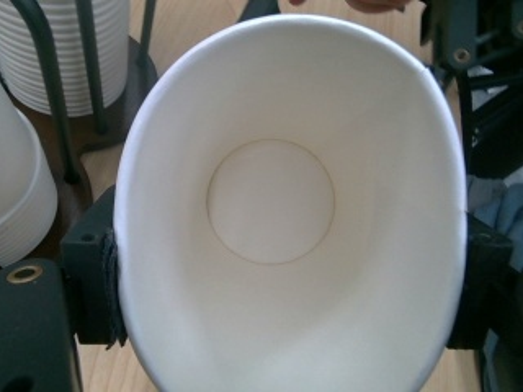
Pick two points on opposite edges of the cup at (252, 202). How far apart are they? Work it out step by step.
Physical size ≈ 7.3 cm
Edge pixels: (115, 202), (464, 202)
Size in the image = 464 - 115 = 349 px
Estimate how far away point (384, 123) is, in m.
0.087
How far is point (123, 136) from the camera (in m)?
0.229
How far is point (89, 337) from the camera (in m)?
0.074
